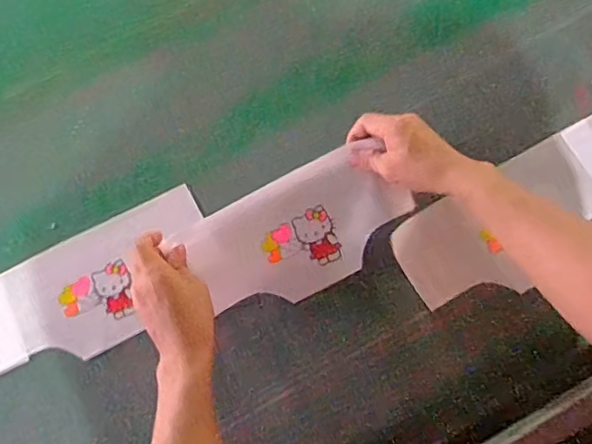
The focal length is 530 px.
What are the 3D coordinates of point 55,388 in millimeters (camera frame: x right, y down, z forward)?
(-272, 188, 604)

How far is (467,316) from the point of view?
59.6 centimetres

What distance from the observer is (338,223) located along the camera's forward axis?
0.606 metres

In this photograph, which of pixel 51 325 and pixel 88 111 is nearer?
pixel 51 325

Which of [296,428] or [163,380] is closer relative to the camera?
[163,380]

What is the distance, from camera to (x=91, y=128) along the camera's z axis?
878mm

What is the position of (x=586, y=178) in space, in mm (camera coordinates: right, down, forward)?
(347, -53, 637)

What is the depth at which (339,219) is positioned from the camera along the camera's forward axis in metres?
0.606

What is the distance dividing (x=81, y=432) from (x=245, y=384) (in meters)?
0.196

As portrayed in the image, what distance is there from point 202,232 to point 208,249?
0.072 ft

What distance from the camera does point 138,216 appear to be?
0.634 m

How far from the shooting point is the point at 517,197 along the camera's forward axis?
0.490 meters

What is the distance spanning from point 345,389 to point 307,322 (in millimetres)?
83

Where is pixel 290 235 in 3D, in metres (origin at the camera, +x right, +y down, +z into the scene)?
(-0.006, 0.015, 0.606)

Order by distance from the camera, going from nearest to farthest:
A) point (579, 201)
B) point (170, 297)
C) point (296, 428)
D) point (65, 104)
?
1. point (170, 297)
2. point (296, 428)
3. point (579, 201)
4. point (65, 104)

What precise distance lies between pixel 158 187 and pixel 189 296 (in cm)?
45.2

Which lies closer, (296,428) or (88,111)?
(296,428)

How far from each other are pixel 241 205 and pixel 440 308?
255 mm

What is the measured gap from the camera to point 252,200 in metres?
0.617

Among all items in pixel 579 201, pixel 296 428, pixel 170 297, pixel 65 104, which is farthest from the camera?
pixel 65 104

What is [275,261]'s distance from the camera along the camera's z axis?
1.984ft

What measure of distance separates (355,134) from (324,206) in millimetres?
88

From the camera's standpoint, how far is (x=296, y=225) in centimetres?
60.6
